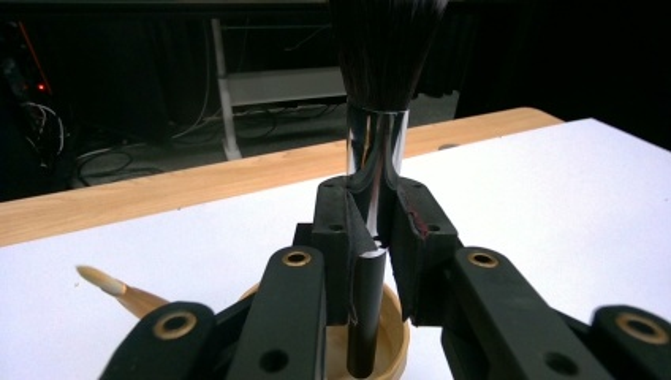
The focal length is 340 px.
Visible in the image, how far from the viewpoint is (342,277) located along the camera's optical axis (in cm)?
7.8

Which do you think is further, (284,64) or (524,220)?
(284,64)

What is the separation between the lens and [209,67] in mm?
1559

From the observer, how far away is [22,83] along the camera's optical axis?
1.334 meters

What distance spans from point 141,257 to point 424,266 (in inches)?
9.99

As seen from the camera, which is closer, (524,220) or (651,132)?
(524,220)

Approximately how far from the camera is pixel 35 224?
314 millimetres

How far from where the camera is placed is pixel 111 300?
0.233 m

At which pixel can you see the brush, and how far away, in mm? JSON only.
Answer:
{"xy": [377, 149], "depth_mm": 87}

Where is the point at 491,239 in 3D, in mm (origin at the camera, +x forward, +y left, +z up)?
(300, -136, -43)

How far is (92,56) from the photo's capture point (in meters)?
1.342

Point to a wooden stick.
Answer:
[111, 285]

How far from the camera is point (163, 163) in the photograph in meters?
1.597

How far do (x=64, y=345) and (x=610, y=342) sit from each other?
0.267 meters

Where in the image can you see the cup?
[393, 341]

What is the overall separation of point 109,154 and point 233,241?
66.45 inches

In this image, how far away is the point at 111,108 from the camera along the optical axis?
4.717 feet

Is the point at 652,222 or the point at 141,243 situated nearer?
the point at 141,243

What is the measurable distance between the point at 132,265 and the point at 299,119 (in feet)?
6.103

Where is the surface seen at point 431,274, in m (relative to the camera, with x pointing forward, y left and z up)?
(0.077, -0.021, -0.019)
